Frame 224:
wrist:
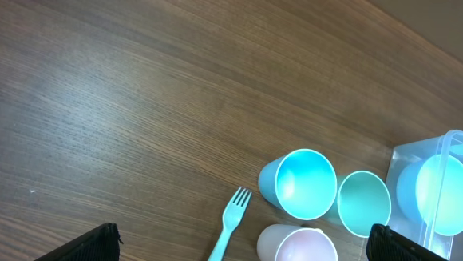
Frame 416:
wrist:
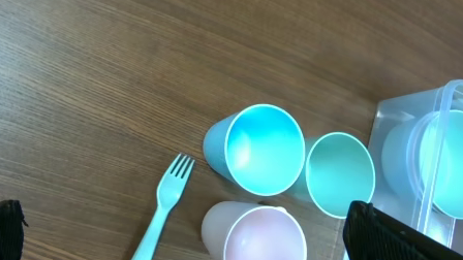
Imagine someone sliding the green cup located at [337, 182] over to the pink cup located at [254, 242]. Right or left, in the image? left
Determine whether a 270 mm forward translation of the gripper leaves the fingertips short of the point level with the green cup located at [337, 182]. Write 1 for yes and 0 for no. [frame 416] 0
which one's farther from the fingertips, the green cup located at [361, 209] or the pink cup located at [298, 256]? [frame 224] the green cup
